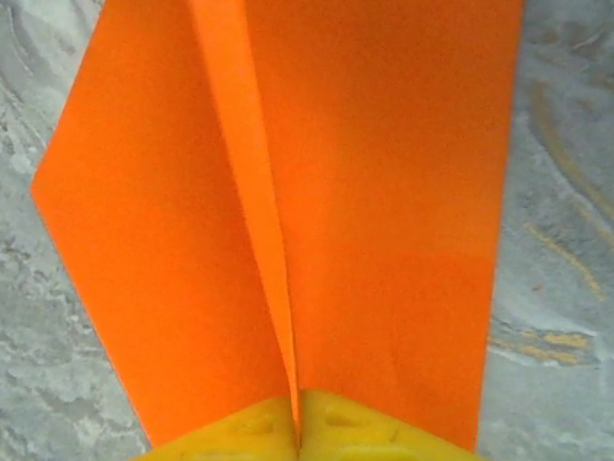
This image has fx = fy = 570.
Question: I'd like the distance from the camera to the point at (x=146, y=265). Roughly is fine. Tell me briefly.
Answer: The point at (x=146, y=265) appears at a camera distance of 11 centimeters.

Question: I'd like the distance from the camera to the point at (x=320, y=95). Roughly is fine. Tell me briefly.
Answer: The point at (x=320, y=95) appears at a camera distance of 12 centimeters.

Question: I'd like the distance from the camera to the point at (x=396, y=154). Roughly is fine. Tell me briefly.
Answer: The point at (x=396, y=154) appears at a camera distance of 11 centimeters.

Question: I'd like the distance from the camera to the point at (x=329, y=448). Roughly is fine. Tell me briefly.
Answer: The point at (x=329, y=448) appears at a camera distance of 7 centimeters.

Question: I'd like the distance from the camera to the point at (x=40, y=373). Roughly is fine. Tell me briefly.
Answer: The point at (x=40, y=373) appears at a camera distance of 11 centimeters.

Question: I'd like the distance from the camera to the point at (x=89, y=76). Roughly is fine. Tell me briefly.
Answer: The point at (x=89, y=76) appears at a camera distance of 13 centimeters.

